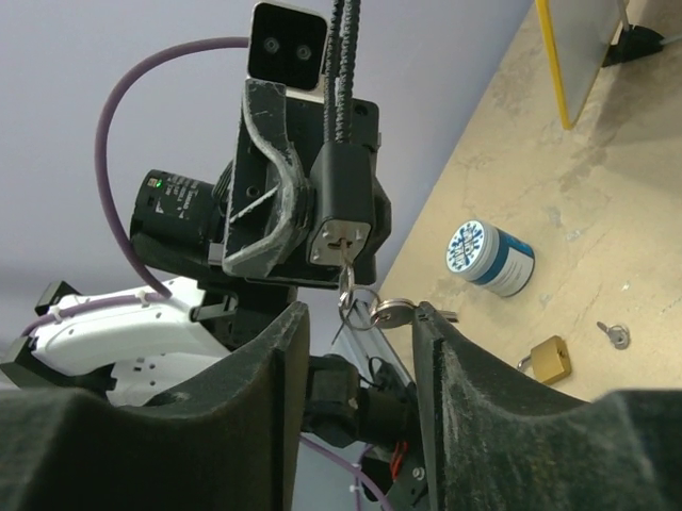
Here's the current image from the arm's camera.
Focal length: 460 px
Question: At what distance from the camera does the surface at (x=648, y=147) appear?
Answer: The camera is 401 millimetres from the surface at (x=648, y=147).

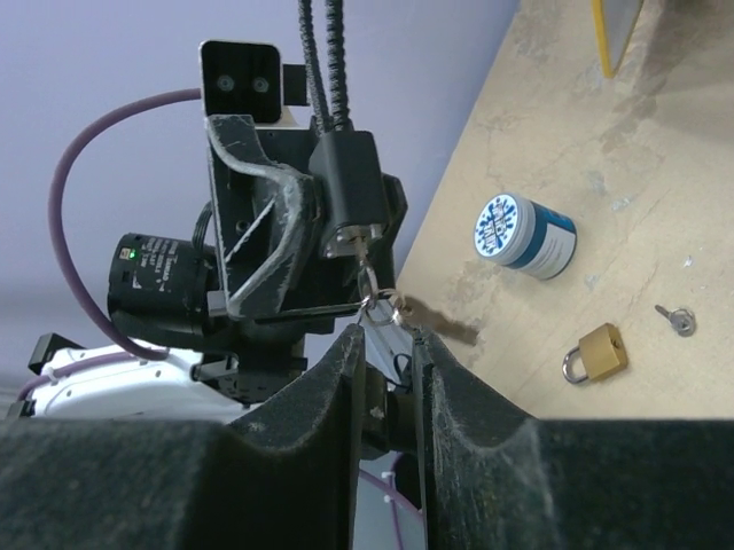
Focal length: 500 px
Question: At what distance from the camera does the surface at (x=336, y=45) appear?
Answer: The camera is 153 millimetres from the surface at (x=336, y=45).

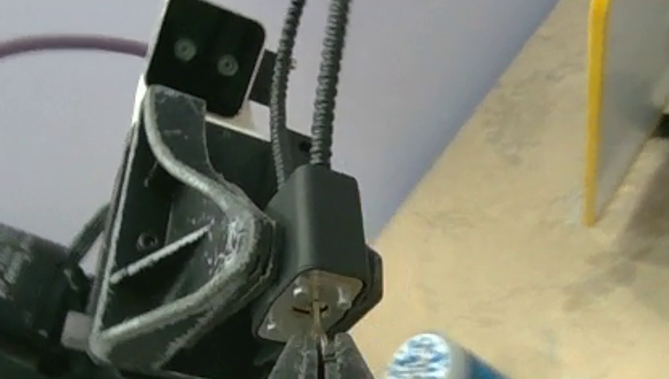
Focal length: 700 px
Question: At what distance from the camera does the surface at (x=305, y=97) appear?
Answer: The camera is 721 millimetres from the surface at (x=305, y=97).

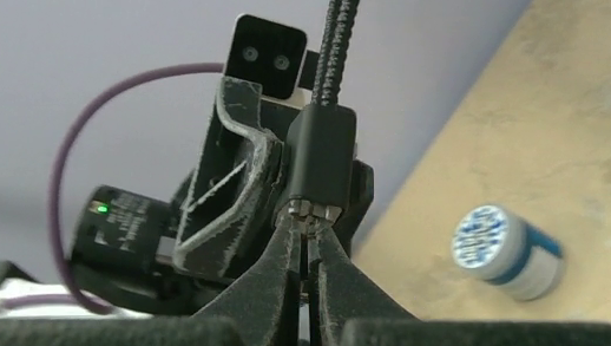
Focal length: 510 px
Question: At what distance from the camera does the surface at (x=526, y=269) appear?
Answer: The camera is 418 millimetres from the surface at (x=526, y=269).

